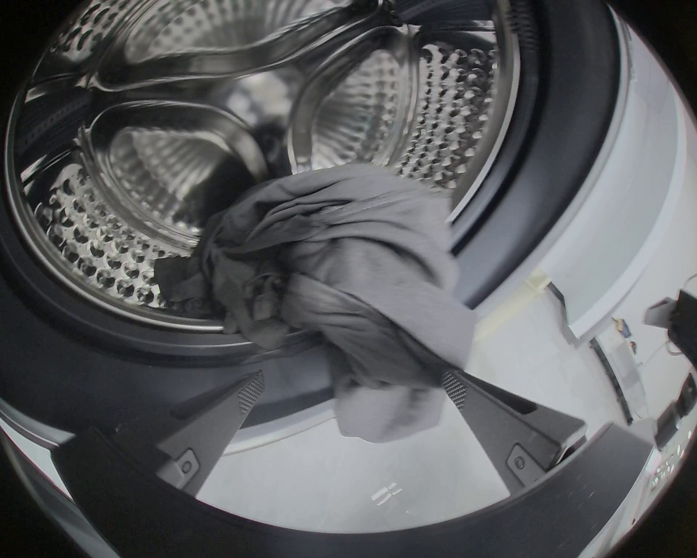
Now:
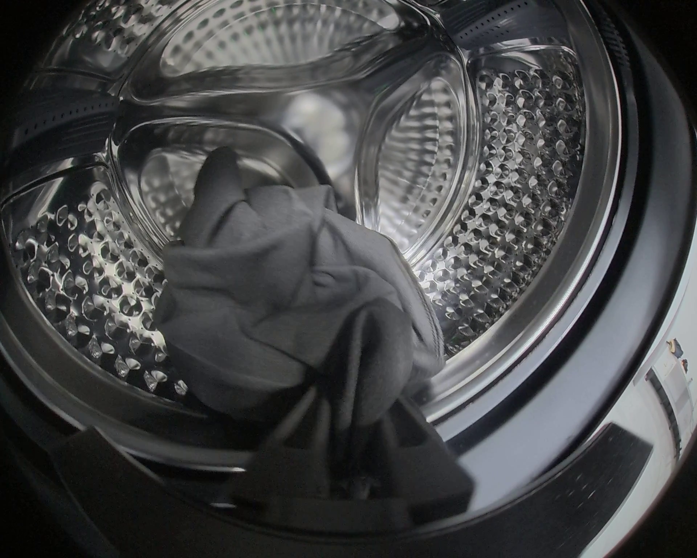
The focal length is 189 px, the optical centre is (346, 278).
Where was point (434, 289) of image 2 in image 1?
hidden
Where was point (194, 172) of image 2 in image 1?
[152, 140]
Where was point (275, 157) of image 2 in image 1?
[221, 127]
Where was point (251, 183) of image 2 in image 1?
[202, 150]
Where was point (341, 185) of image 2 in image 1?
[275, 149]
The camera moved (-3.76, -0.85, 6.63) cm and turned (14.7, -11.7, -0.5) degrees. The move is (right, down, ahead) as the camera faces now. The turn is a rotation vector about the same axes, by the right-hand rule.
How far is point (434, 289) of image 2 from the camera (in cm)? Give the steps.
In image 1: hidden, so can't triangulate
Depth ~ 28.4 cm
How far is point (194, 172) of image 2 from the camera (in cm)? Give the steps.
In image 1: (152, 140)
Lens distortion: too large to triangulate
Depth ~ 15.2 cm
